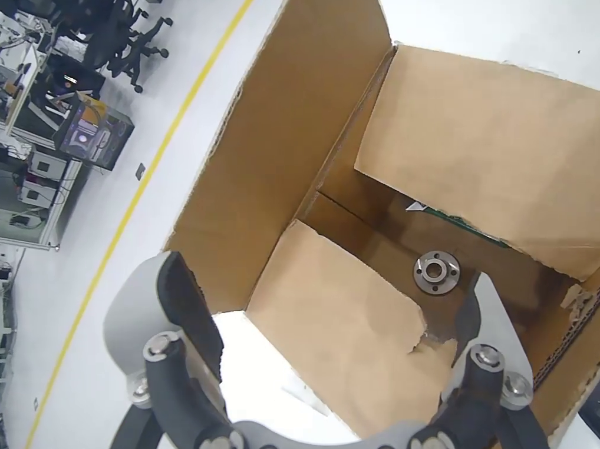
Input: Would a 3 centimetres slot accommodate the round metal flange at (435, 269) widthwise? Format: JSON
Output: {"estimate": false}
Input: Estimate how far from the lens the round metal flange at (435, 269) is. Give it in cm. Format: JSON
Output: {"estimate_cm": 36.2}
